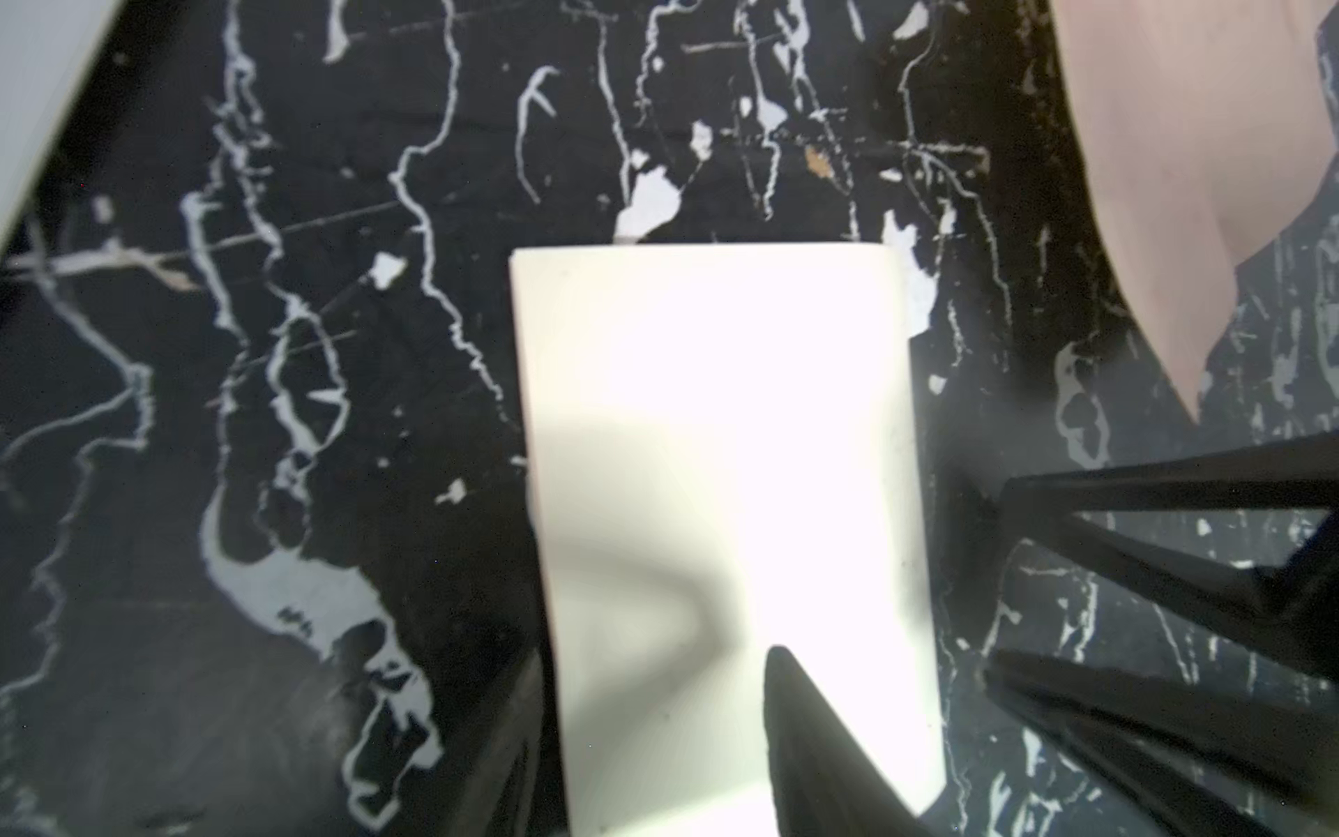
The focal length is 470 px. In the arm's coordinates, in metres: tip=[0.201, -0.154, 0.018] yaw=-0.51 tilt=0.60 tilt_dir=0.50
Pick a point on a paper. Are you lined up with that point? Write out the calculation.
Paper: pixel (718, 373)
Going straight down, the gripper lands at: (641, 651)
Error right in the picture ≈ 0.019 m
Error up in the picture ≈ 0.059 m
Picture right, in the arm's axes = (cos(yaw), sin(yaw)) = (cos(-0.51), sin(-0.51)) = (0.873, -0.488)
Picture up, in the arm's axes = (-sin(yaw), cos(yaw)) = (0.488, 0.873)
Move = error right × picture right + error up × picture up = 0.019 × (0.873, -0.488) + 0.059 × (0.488, 0.873) = (0.045, 0.042) m
Target = tip + move = (0.201, -0.154) + (0.045, 0.042) = (0.246, -0.112) m
Distance to move = √(0.045² + 0.042²) = 0.062 m
Lined up (within 0.02 m)? 0.062 ≥ 0.02, so no
